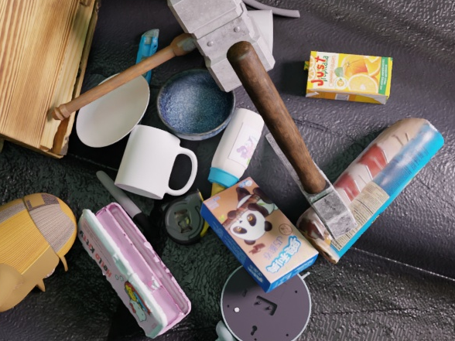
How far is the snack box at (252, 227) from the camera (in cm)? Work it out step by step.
Opposite edges: (221, 191), (294, 275)
Real size ≈ 15.4 cm
Size in the image = sqrt((294 - 221)^2 + (275 - 191)^2) = 111 px
Focal length ≈ 710 px
Depth = focal length * real size / size in the image = 710 * 15.4 / 111 = 98.5 cm
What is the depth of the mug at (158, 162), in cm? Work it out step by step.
Opposite edges: (123, 153), (196, 176)
Real size ≈ 11.3 cm
Size in the image = sqrt((196 - 123)^2 + (176 - 153)^2) = 77 px
Depth = focal length * real size / size in the image = 710 * 11.3 / 77 = 104.2 cm
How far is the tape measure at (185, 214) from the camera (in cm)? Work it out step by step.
Opposite edges: (188, 193), (188, 244)
Real size ≈ 7.5 cm
Size in the image = 244 - 193 = 51 px
Depth = focal length * real size / size in the image = 710 * 7.5 / 51 = 104.4 cm
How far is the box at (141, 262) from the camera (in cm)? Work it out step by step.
Opposite edges: (85, 209), (169, 330)
Real size ≈ 20.9 cm
Size in the image = sqrt((169 - 85)^2 + (330 - 209)^2) = 147 px
Depth = focal length * real size / size in the image = 710 * 20.9 / 147 = 100.9 cm
